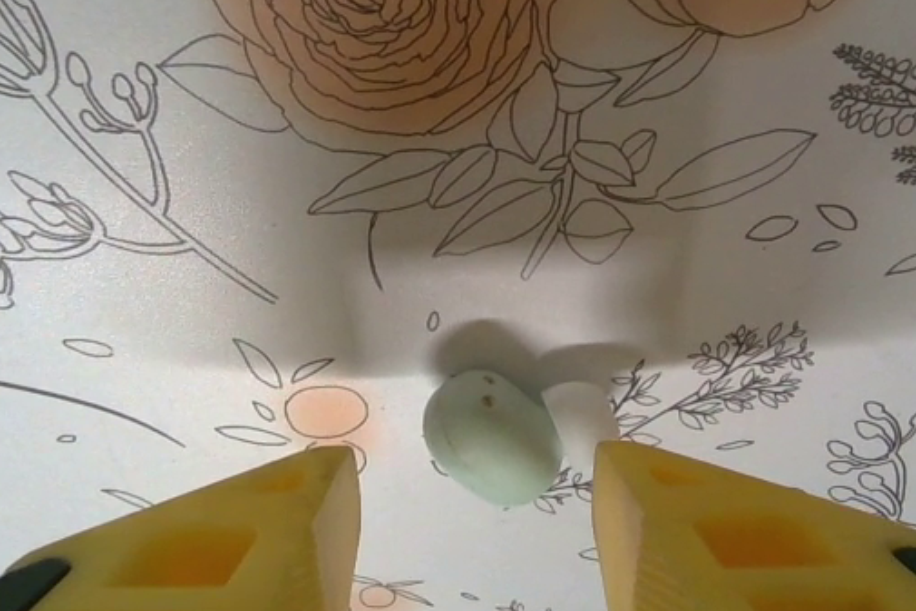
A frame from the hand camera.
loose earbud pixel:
(492,437)
